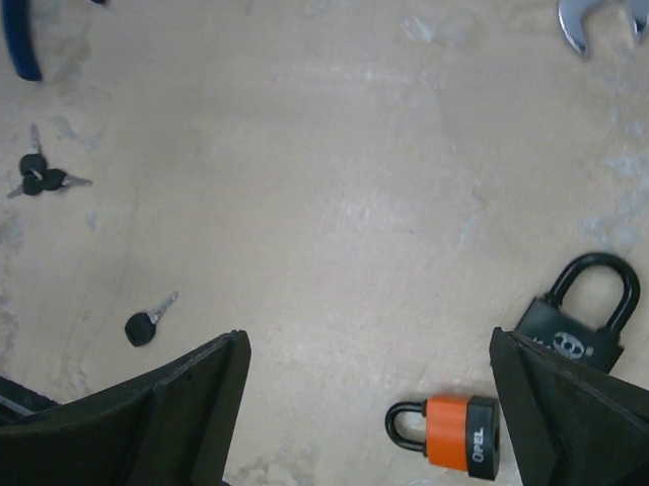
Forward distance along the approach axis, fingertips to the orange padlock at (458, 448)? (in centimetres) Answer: Around 1.0 centimetres forward.
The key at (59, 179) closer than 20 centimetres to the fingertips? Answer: no
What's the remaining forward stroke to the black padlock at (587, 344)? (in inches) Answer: The black padlock at (587, 344): 1.6 inches.
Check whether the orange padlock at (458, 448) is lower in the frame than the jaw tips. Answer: Yes.
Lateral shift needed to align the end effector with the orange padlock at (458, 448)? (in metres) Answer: Just about 0.051 metres right.
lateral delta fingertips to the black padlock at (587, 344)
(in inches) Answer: It comes to 4.5 inches right.
